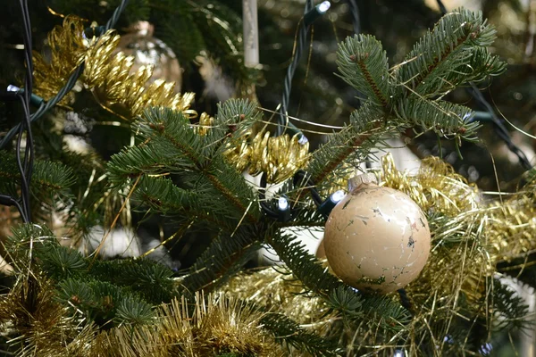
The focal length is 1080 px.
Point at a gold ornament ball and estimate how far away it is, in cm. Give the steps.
Pixel: (376, 237)
Endpoints: (355, 178), (394, 290)
Size in pixels = sqrt((394 - 355)^2 + (290 - 178)^2) = 119 px
True size ≈ 6.7 cm
Distance from the camera = focal length * true size / size in pixels = 1080 * 6.7 / 119 = 60.8 cm
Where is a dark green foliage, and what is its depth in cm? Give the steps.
Pixel: (410, 87)
Endpoints: (308, 168), (494, 30)
Size in pixels = sqrt((494 - 308)^2 + (168 - 30)^2) = 232 px
True size ≈ 12.4 cm
Distance from the camera = focal length * true size / size in pixels = 1080 * 12.4 / 232 = 57.7 cm
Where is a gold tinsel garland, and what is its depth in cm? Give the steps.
Pixel: (157, 94)
Endpoints: (50, 45), (302, 166)
Size in pixels = sqrt((302 - 50)^2 + (166 - 45)^2) = 280 px
True size ≈ 17.9 cm
Distance from the camera = focal length * true size / size in pixels = 1080 * 17.9 / 280 = 69.0 cm
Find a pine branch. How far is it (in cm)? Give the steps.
Pixel: (335, 286)
Endpoints: (267, 241), (399, 327)
Size in pixels = sqrt((399 - 267)^2 + (327 - 241)^2) = 158 px
True size ≈ 9.2 cm
Distance from the camera = focal length * true size / size in pixels = 1080 * 9.2 / 158 = 62.9 cm
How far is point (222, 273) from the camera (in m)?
0.68
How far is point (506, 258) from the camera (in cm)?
76.2
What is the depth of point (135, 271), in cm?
64.8
